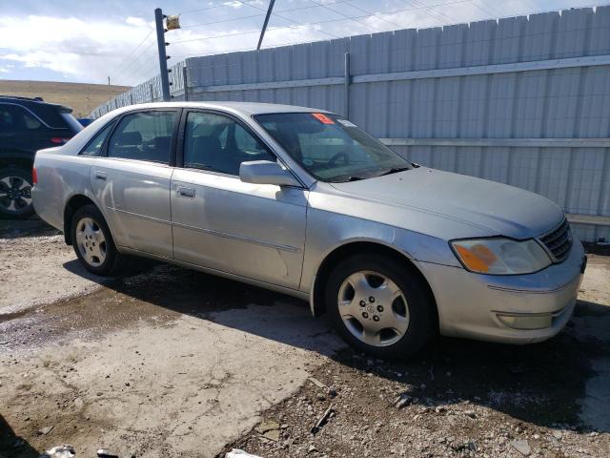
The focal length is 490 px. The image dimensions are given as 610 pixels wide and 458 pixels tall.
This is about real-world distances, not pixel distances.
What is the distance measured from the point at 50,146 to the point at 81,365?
5.17 metres

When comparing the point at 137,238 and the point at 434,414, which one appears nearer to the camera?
the point at 434,414

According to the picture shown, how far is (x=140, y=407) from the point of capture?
2736 mm

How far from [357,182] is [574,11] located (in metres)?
4.14

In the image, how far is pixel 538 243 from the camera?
2936 millimetres

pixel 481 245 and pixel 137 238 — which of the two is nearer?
pixel 481 245

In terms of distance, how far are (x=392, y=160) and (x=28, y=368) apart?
10.2 ft

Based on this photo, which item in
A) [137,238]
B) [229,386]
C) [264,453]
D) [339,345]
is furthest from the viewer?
[137,238]

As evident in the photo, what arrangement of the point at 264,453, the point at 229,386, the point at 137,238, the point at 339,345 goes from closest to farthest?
the point at 264,453 → the point at 229,386 → the point at 339,345 → the point at 137,238

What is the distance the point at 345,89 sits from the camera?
7477mm

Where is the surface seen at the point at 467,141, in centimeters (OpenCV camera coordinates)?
(217, -116, 659)

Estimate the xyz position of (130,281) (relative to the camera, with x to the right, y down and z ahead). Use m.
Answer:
(-1.71, 0.51, 4.82)

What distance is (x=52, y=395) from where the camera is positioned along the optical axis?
2.86 m

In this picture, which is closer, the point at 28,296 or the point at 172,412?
the point at 172,412

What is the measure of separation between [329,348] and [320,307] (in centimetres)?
29

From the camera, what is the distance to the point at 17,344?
350 centimetres

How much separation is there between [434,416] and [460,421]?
0.45ft

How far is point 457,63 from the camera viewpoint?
6.50 metres

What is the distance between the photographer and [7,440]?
8.13 ft

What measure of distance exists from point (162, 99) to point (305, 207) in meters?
8.67

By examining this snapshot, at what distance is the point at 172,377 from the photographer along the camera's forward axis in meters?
3.05

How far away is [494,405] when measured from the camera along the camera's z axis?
277 centimetres

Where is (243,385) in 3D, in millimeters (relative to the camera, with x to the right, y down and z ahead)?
(-368, 937, 2953)
